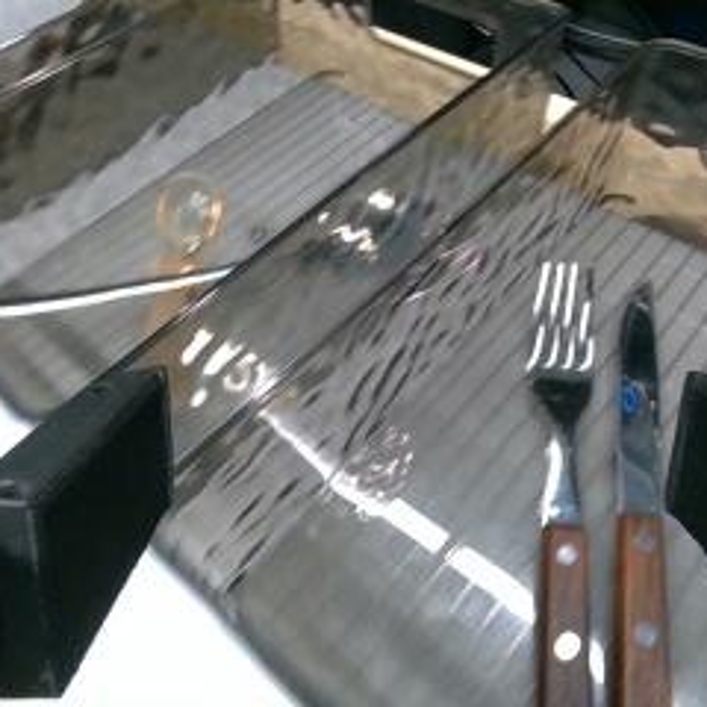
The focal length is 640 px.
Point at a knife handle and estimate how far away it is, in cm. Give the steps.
Location: (640, 628)
Opposite edges: (617, 609), (664, 609)
Span in pixels = 664 - 617 = 47 px
Physical span ~ 1.4 cm
Distance from the camera = focal length * physical span / span in pixels = 640 * 1.4 / 47 = 19.1 cm
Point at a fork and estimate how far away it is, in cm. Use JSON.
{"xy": [561, 354], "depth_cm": 25.2}
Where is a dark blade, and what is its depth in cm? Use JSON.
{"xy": [640, 499], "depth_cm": 21.1}
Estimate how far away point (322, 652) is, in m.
0.20
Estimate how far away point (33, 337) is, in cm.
27.8
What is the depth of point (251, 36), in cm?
33.6
